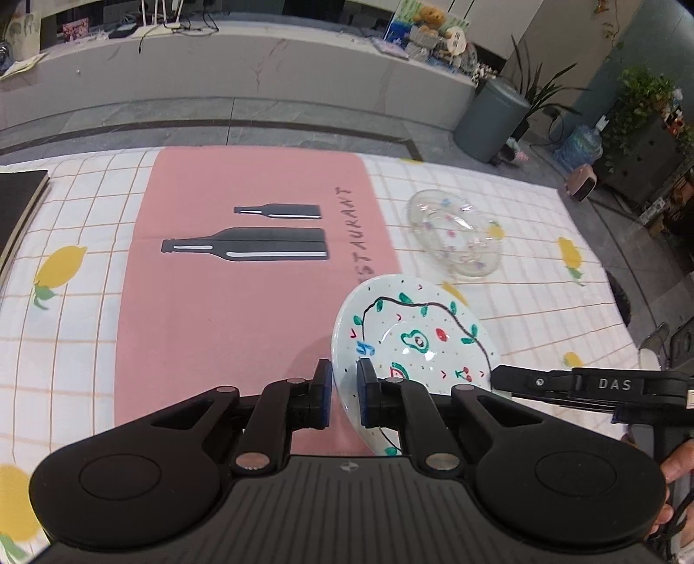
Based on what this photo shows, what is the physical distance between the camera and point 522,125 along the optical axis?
1446 mm

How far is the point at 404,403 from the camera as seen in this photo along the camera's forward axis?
0.089m

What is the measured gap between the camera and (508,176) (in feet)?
4.711

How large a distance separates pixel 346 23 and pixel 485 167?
98.5 cm

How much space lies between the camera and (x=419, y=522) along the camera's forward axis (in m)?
0.043

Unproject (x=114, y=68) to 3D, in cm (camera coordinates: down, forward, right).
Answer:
(-89.6, 80.8, -93.9)

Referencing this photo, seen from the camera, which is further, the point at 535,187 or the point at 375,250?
the point at 535,187

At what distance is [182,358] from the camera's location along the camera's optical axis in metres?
0.244

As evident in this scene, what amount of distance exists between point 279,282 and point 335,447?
162 millimetres

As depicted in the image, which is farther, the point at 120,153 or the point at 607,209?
the point at 607,209

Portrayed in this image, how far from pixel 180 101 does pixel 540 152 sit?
2234 mm

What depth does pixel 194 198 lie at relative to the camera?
1.084 ft

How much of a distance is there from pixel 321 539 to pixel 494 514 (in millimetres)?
30

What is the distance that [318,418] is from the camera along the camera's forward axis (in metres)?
0.096

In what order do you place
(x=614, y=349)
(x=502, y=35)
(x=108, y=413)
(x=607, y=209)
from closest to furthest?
(x=108, y=413), (x=614, y=349), (x=502, y=35), (x=607, y=209)

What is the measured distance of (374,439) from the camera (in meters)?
0.155

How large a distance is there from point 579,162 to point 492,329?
2.259 metres

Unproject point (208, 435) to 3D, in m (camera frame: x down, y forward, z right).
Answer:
(0.035, 0.066, -0.033)

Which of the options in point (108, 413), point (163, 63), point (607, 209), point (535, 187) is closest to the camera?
point (108, 413)

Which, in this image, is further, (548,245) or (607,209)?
(607,209)

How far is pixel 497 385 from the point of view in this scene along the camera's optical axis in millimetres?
198

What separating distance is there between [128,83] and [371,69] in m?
1.044

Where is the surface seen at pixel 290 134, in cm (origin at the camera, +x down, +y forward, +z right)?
(-57.8, 109.4, -21.0)
